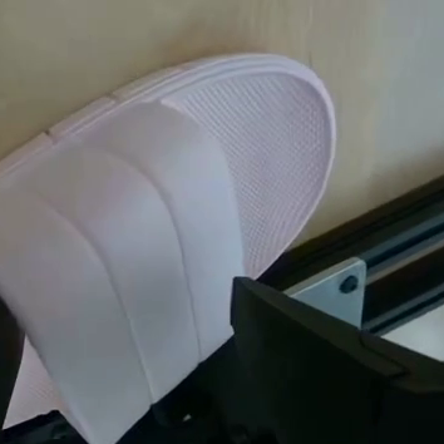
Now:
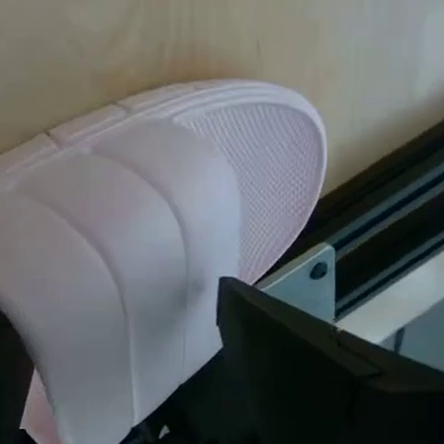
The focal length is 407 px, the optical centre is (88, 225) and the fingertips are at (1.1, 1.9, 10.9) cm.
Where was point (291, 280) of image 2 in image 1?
[319, 290]
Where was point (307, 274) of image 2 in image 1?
[337, 286]
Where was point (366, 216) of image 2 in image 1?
[407, 234]
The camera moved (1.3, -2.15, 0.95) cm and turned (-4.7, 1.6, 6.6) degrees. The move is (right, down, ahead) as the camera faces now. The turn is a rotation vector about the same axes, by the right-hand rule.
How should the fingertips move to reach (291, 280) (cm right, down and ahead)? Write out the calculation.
Same point in image 1: (319, 290)
Lens distortion: small
Corrected for the turn = (319, 290) rotated by (4.7, -1.6, -6.6) degrees = (307, 230)
Disparity in y = 230 - 280 = -50 px
Pixels from centre = 230 - 225 = 5 px
Depth = (focal length * move down - pixels from centre * move ahead) / disparity = (407 * (-2.15) - 5 * 0.95) / (-50) = (-875.05 - 4.75) / (-50) = -879.8 / (-50) = 17.6 cm
Right of the camera = (x - centre x) * depth / focal length = (291 - 88) * 17.6 / 407 = 8.8 cm
Down from the camera = (y - centre y) * depth / focal length = (280 - 225) * 17.6 / 407 = 2.4 cm
Offset = (right, down, depth) - fingertips = (8.8, 2.4, 17.6) - (1.1, 1.9, 10.9) = (7.7, 0.5, 6.7) cm
Between the fingers? no
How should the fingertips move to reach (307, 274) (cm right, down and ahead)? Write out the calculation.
Same point in image 1: (337, 286)
Lens distortion: small
Corrected for the turn = (337, 286) rotated by (4.7, -1.6, -6.6) degrees = (324, 224)
Disparity in y = 224 - 274 = -50 px
Pixels from centre = 224 - 225 = -1 px
Depth = (focal length * move down - pixels from centre * move ahead) / disparity = (407 * (-2.15) - (-1) * 0.95) / (-50) = (-875.05 - (-0.95)) / (-50) = -874.1 / (-50) = 17.5 cm
Right of the camera = (x - centre x) * depth / focal length = (307 - 88) * 17.5 / 407 = 9.4 cm
Down from the camera = (y - centre y) * depth / focal length = (274 - 225) * 17.5 / 407 = 2.1 cm
Offset = (right, down, depth) - fingertips = (9.4, 2.1, 17.5) - (1.1, 1.9, 10.9) = (8.3, 0.2, 6.6) cm
Between the fingers? no
